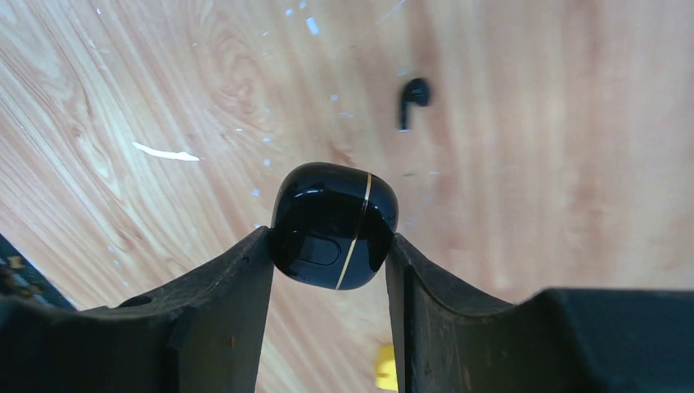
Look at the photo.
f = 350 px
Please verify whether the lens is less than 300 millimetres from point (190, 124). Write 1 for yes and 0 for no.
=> 1
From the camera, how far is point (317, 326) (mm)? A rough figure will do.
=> About 279 millimetres
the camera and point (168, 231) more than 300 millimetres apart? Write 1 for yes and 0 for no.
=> 0
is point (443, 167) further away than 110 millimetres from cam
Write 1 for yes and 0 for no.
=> 1
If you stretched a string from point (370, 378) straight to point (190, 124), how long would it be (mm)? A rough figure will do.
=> About 266 millimetres
